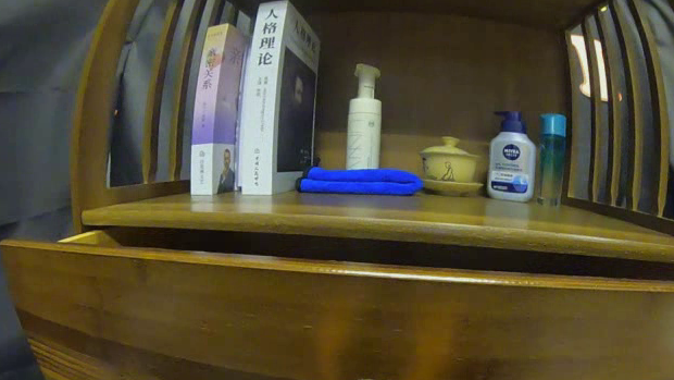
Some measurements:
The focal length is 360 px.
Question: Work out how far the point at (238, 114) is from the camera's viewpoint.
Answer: Its depth is about 40.9 cm.

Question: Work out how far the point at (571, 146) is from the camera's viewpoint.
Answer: Its depth is about 46.4 cm.

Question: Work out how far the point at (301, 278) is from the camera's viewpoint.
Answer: Its depth is about 12.3 cm.

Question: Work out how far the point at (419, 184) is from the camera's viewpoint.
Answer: Its depth is about 39.0 cm.

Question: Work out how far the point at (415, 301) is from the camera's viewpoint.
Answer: Its depth is about 11.6 cm.

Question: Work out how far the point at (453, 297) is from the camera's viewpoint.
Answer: Its depth is about 11.3 cm.

